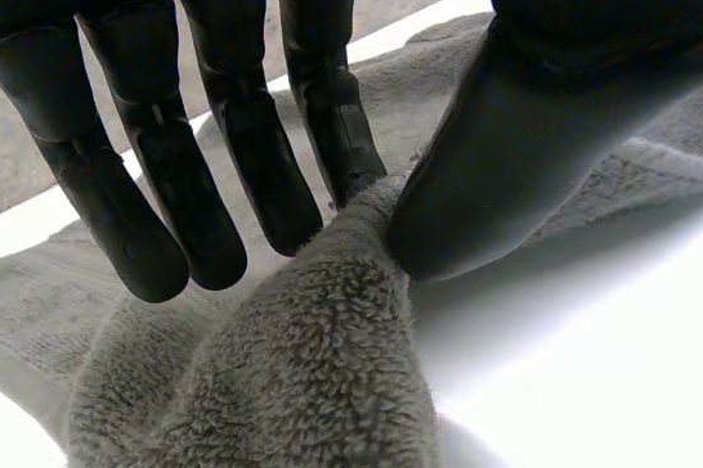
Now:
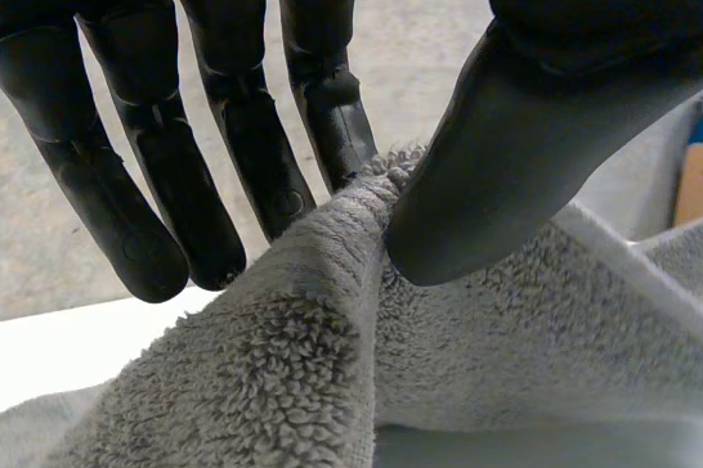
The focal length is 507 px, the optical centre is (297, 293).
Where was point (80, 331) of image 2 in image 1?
[24, 223]
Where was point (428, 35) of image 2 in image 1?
out of view
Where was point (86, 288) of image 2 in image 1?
[16, 183]
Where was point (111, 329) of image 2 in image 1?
[56, 211]
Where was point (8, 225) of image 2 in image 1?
out of view
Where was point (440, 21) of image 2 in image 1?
out of view
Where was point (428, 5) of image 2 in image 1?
out of view
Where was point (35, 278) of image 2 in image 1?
out of view
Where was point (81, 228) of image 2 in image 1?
out of view
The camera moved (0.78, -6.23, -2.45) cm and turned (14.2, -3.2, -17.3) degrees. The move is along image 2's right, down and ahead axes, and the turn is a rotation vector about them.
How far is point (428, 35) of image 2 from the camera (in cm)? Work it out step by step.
In image 1: out of view, so can't triangulate
Depth ~ 82.6 cm
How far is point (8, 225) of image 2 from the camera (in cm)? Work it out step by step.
In image 1: out of view, so can't triangulate
Depth ~ 60.1 cm
